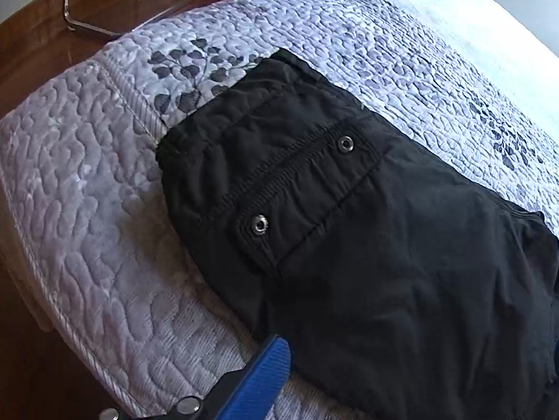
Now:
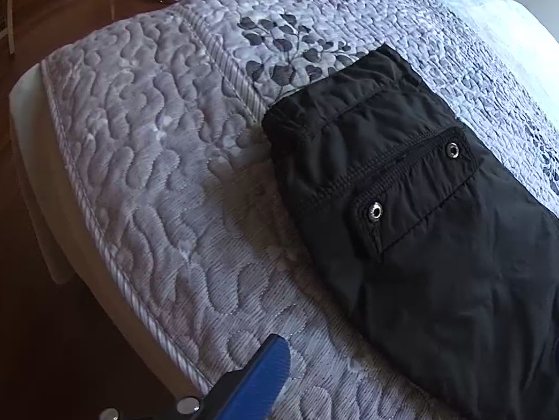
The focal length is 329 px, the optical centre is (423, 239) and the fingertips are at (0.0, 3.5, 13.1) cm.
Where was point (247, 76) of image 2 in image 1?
[155, 110]
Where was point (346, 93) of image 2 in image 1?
[231, 108]
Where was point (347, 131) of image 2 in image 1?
[229, 148]
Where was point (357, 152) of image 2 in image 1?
[239, 167]
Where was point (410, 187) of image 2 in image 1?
[297, 192]
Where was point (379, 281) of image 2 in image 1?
[278, 294]
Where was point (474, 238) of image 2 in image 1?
[381, 235]
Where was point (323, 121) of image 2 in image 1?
[205, 143]
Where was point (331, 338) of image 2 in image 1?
[242, 355]
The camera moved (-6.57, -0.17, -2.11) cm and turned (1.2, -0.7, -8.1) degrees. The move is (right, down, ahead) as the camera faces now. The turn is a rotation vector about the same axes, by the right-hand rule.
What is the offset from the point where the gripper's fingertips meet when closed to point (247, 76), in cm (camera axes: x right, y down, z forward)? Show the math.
In image 1: (155, 110)
Lens distortion: too large to triangulate
Depth by eye ≈ 23.1 cm
Right of the camera ≈ -15.4 cm
Down from the camera ≈ -14.2 cm
Offset = (right, down, depth) − fingertips = (-15.4, -14.2, 23.1) − (0.0, 3.5, 13.1) = (-15.4, -17.7, 10.0) cm
Between the fingers? no
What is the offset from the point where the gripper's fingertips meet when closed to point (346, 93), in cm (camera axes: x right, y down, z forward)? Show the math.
In image 1: (231, 108)
Lens distortion: too large to triangulate
Depth by eye ≈ 22.2 cm
Right of the camera ≈ -5.7 cm
Down from the camera ≈ -10.9 cm
Offset = (right, down, depth) − fingertips = (-5.7, -10.9, 22.2) − (0.0, 3.5, 13.1) = (-5.7, -14.4, 9.1) cm
Between the fingers? no
